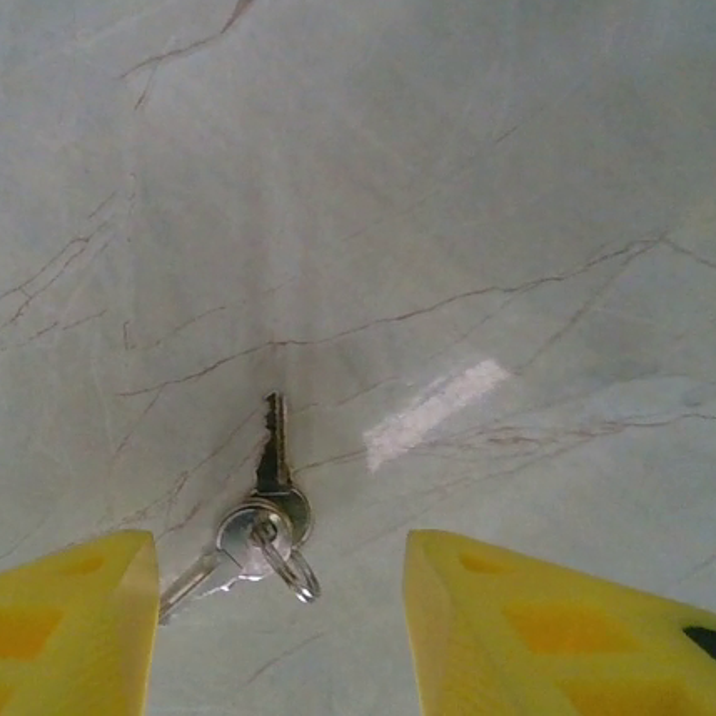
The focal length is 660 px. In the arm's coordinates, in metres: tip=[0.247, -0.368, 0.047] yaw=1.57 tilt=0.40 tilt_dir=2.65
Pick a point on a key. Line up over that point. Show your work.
Key: at (274, 473)
Spot straight below the gripper: (251, 496)
Gap right in the image ~ 0.004 m
Gap up in the image ~ 0.004 m
Image right, in the arm's axes = (cos(yaw), sin(yaw)) = (cos(1.57), sin(1.57)) = (0.001, 1.000)
Image up, in the arm's axes = (-sin(yaw), cos(yaw)) = (-1.000, 0.001)
Move = gap right * image right + gap up * image up = 0.004 * (0.001, 1.000) + 0.004 * (-1.000, 0.001) = (-0.004, 0.004) m
Goal = tip + move = (0.247, -0.368) + (-0.004, 0.004) = (0.243, -0.364) m
Distance to move = sqrt((-0.004)**2 + 0.004**2) = 0.006 m
Lined up before moving (within 0.02 m)? 0.006 < 0.02, so yes
